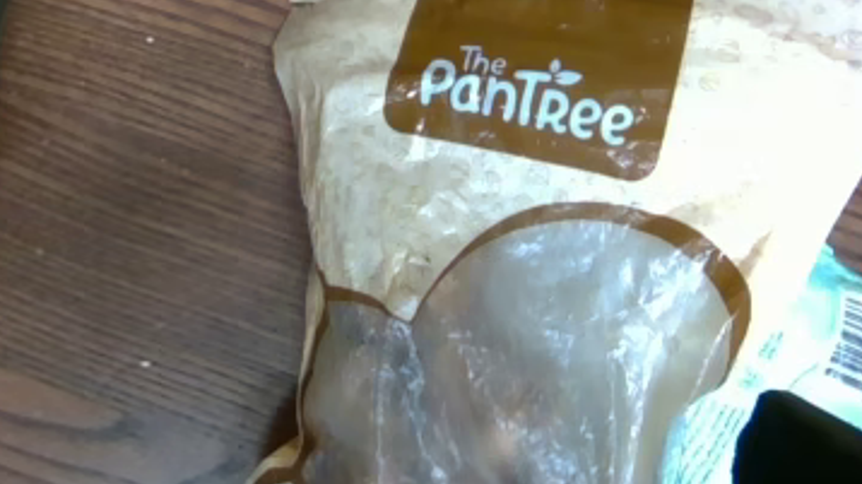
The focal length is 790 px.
How far should the end effector advance along its axis to be level with the tan snack bag located at x=586, y=111?
~11.0 cm
My fingers vs the tan snack bag located at x=586, y=111: how far apart, left to right?
6.7 cm to the right
lateral delta fingertips to the teal packet located at x=836, y=352
14.5 cm to the right
how far is the teal packet located at x=836, y=352 in front of gripper along the direction its pointing
~10.0 cm
